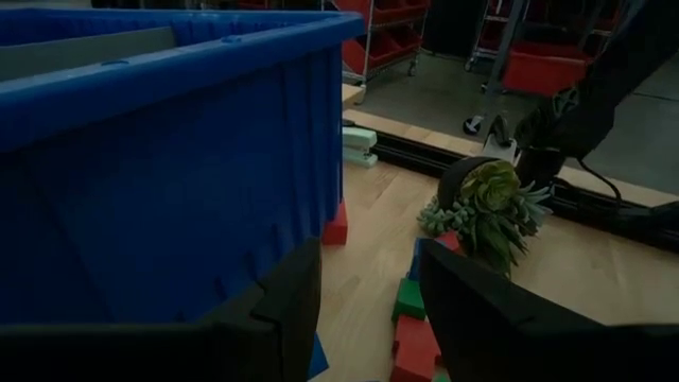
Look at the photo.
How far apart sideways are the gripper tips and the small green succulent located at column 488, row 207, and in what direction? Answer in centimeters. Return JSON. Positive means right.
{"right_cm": 15.4}
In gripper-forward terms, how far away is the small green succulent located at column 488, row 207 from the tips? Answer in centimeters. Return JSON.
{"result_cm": 26.1}
